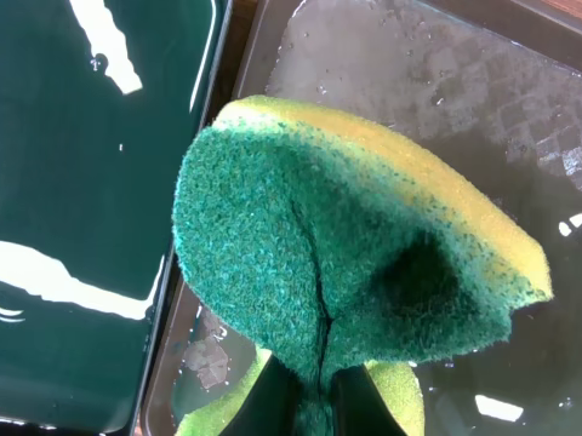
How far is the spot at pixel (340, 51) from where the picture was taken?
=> Approximately 7 inches.
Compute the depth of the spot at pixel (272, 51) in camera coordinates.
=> Approximately 7 inches.
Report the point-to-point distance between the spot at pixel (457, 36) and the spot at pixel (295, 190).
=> Approximately 6 inches.
